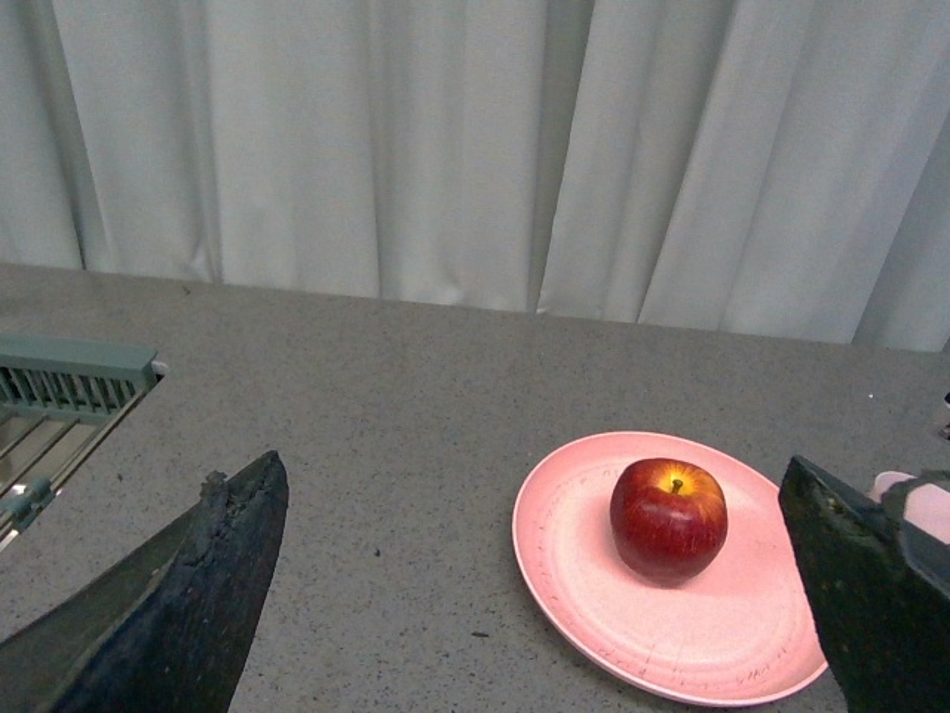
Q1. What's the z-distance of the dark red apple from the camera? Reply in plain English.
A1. Somewhere near 14.9 inches.

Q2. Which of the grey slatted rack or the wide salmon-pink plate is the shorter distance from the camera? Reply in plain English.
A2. Going with the wide salmon-pink plate.

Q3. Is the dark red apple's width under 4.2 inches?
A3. Yes.

